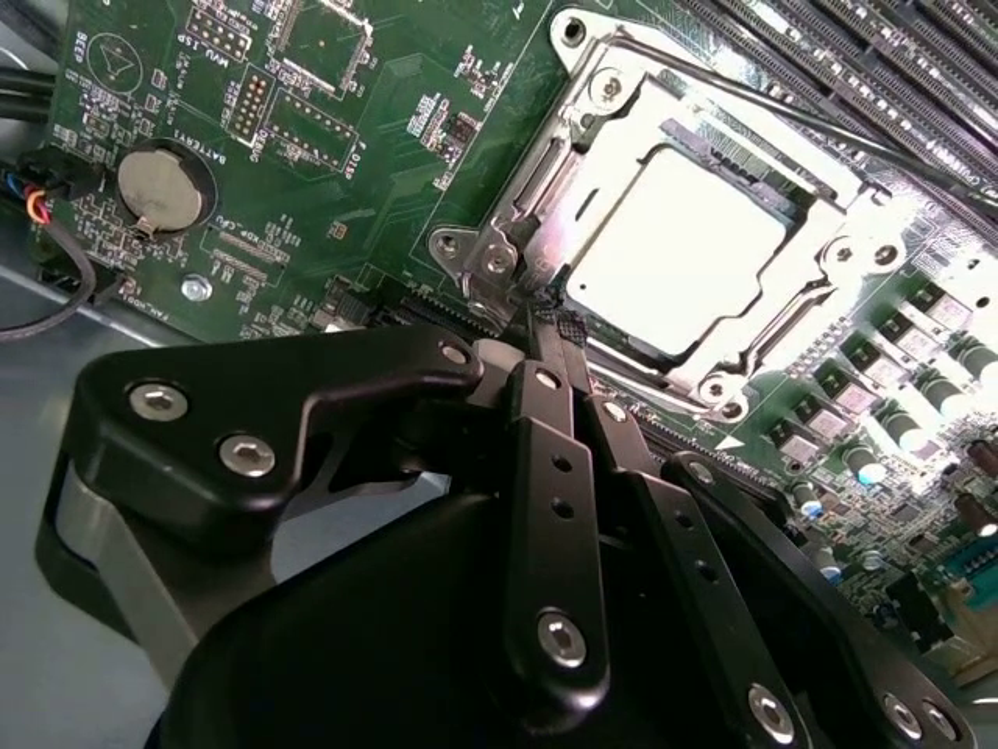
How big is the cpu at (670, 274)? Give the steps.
Real size ≈ 4.2 cm
Edges: (630, 334), (731, 184)
Apparent size = sqrt((731 - 630)^2 + (334 - 184)^2) = 181 px
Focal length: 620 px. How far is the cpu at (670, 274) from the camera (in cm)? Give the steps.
Distance = focal length * real size / apparent size = 620 * 4.2 / 181 = 14.4 cm
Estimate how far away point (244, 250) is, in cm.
16.0
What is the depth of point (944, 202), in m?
0.145
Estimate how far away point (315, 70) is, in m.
0.137
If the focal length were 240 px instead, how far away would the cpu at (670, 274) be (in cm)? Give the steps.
Distance = focal length * real size / apparent size = 240 * 4.2 / 181 = 5.6 cm
